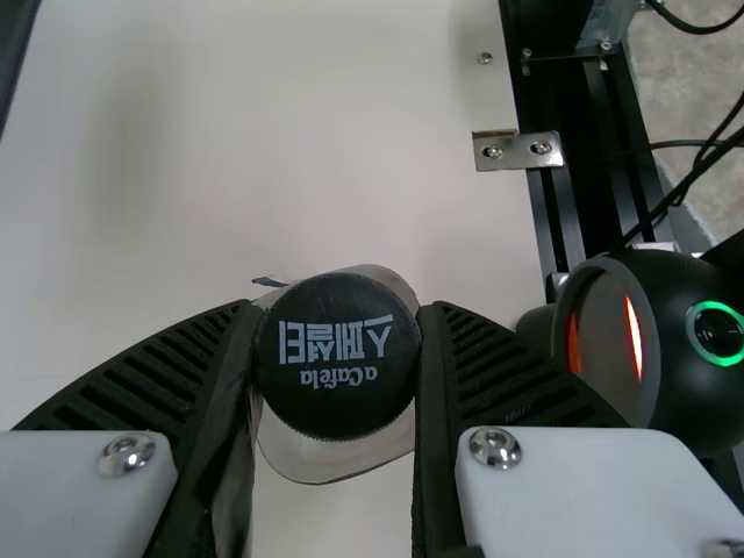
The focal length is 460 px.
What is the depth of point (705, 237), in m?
0.347
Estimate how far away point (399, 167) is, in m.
0.379
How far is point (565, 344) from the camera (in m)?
0.251
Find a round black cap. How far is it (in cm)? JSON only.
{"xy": [340, 340], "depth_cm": 10.6}
